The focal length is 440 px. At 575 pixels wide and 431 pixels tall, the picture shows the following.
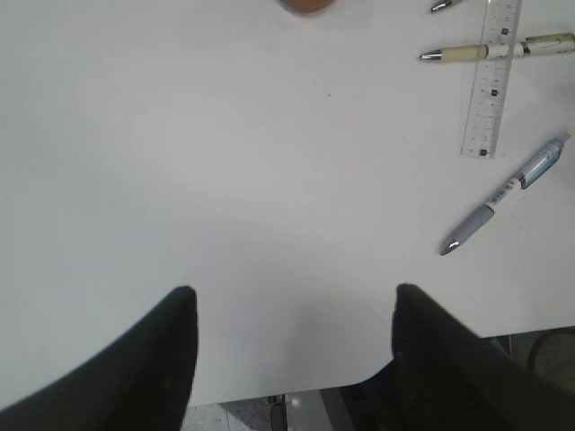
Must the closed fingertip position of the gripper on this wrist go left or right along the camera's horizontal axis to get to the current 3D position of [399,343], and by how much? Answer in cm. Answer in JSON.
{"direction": "right", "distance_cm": 2.6}

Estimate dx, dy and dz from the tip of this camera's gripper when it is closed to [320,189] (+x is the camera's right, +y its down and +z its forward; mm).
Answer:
(24, -42, 246)

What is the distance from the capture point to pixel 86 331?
354 mm

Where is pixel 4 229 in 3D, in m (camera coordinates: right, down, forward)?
(-0.224, 0.022, 0.352)

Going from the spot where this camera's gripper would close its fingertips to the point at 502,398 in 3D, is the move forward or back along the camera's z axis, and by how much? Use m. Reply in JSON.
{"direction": "back", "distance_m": 0.051}

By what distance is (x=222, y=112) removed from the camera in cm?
36.3

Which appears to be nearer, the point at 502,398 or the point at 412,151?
the point at 502,398

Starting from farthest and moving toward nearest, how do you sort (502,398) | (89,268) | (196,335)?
1. (89,268)
2. (196,335)
3. (502,398)

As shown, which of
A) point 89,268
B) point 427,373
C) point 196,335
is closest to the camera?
point 427,373

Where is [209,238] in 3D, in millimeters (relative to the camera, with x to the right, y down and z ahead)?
(-64, 30, 360)

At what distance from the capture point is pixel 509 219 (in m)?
0.375

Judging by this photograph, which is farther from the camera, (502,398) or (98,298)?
(98,298)

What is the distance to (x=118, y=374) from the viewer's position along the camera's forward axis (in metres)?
0.077

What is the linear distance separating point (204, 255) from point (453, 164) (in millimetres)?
220

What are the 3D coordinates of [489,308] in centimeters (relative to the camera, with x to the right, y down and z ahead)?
(16.8, 9.0, 37.3)

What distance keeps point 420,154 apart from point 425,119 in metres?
0.030

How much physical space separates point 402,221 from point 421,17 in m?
0.171

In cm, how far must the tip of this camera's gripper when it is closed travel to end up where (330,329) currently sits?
25.8

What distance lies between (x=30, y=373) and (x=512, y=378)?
15.03 inches

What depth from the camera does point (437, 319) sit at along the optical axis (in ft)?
0.320

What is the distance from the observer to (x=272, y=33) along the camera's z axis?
0.366 m

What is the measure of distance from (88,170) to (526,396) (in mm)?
352

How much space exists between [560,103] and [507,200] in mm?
95

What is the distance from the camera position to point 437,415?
9.2 cm

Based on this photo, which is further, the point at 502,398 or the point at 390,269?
the point at 390,269

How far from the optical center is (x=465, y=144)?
37.3 cm

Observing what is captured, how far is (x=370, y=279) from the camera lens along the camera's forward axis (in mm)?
368
